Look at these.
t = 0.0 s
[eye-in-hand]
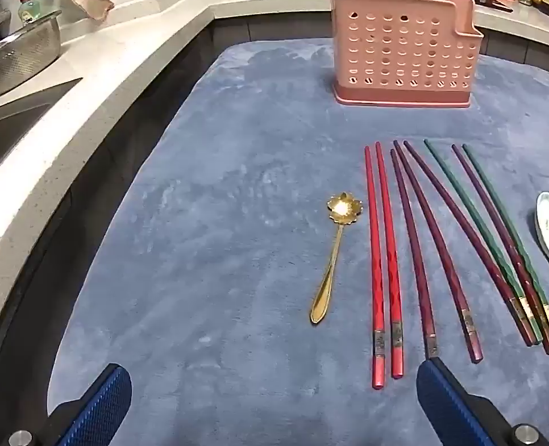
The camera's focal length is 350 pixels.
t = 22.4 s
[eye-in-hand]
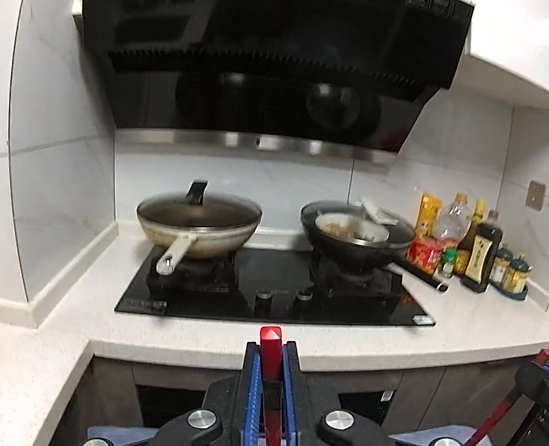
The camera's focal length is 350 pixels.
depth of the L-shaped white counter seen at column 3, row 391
Approx. 39.7 centimeters
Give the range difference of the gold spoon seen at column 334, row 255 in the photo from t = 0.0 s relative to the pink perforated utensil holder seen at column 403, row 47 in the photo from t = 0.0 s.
Approx. -7.8 centimeters
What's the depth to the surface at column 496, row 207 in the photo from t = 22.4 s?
Approx. 123.2 centimeters
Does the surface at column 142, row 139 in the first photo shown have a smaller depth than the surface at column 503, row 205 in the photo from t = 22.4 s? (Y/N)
Y
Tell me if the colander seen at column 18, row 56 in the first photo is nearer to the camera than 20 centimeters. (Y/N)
N
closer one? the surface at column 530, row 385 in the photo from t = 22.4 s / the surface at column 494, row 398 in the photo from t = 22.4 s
The surface at column 530, row 385 in the photo from t = 22.4 s
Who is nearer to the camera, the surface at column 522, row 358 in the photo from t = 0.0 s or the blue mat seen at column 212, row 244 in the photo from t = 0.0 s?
The surface at column 522, row 358 in the photo from t = 0.0 s
